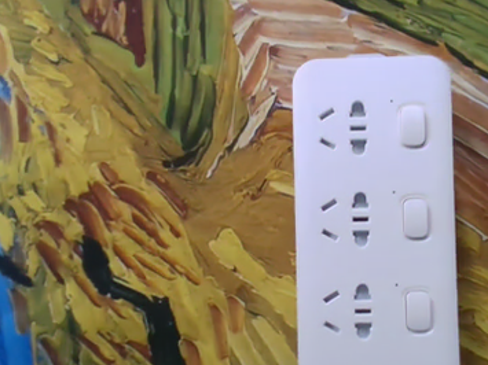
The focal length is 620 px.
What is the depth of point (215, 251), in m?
0.309
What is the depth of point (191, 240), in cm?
30.9
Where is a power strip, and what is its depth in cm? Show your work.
Pixel: (373, 240)
Edge pixels: (296, 242), (455, 239)
Span in pixels = √((455 − 296)² + (242 − 239)²) = 159 px
Actual span ≈ 7.2 cm
Distance = focal length × actual span ÷ span in pixels = 620 × 7.2 ÷ 159 = 28.1 cm
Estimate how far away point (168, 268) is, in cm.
30.9
